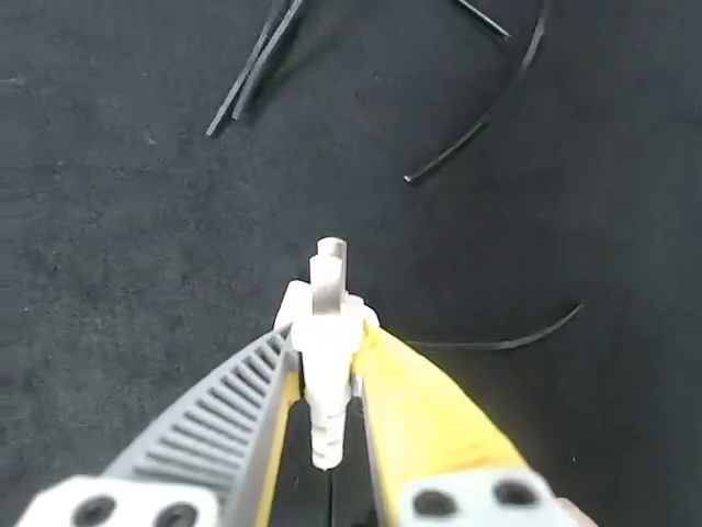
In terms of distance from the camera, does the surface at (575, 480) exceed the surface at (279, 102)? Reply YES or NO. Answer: YES.
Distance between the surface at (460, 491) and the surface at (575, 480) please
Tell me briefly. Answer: It's about 29.3 cm.
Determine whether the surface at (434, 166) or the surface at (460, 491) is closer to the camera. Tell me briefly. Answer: The surface at (460, 491) is closest.
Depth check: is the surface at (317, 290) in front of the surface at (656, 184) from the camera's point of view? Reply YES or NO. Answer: YES.
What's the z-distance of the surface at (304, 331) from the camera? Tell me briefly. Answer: Roughly 11.9 cm from the viewpoint.
